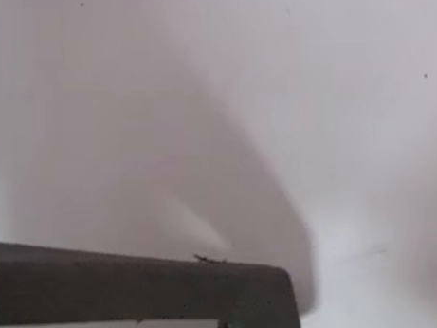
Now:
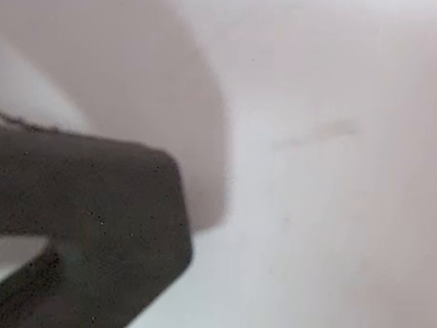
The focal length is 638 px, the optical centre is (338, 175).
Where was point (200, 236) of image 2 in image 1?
[304, 317]
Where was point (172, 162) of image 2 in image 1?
[286, 274]
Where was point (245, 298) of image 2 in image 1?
out of view
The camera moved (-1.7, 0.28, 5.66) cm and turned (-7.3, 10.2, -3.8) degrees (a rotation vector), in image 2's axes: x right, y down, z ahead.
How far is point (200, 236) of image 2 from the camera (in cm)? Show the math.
Match in image 1: (304, 317)
Lens distortion: small, but non-square pixels can throw off triangulation
Depth ≈ 8.8 cm
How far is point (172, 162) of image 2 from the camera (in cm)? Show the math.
Match in image 1: (286, 274)
Lens distortion: small, but non-square pixels can throw off triangulation
Depth ≈ 8.5 cm
